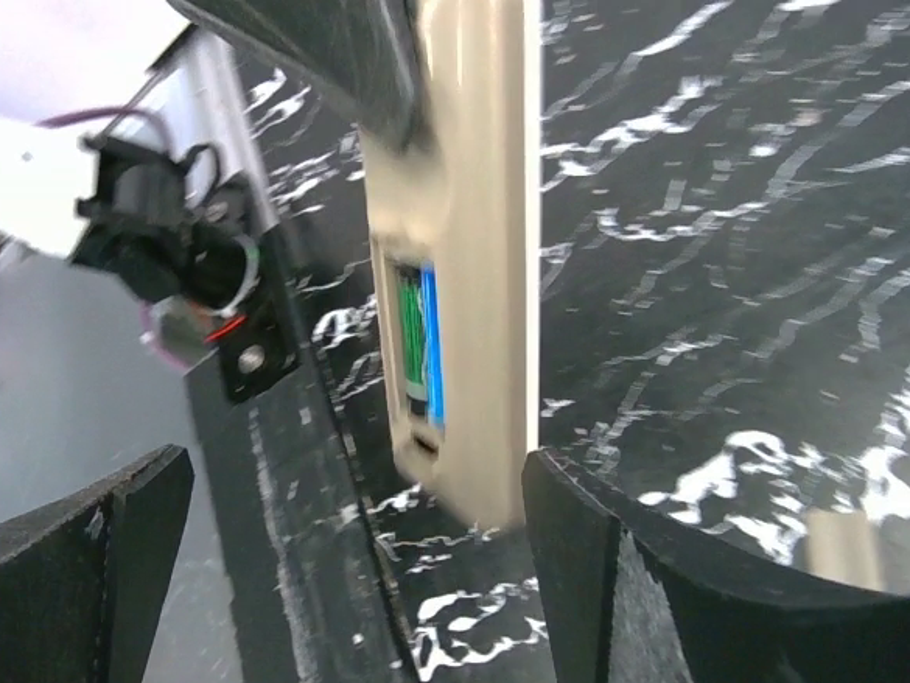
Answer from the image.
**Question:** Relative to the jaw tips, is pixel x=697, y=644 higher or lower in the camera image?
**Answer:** lower

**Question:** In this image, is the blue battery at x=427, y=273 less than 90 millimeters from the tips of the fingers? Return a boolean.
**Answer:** true

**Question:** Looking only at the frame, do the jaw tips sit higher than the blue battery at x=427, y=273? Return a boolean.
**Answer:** false

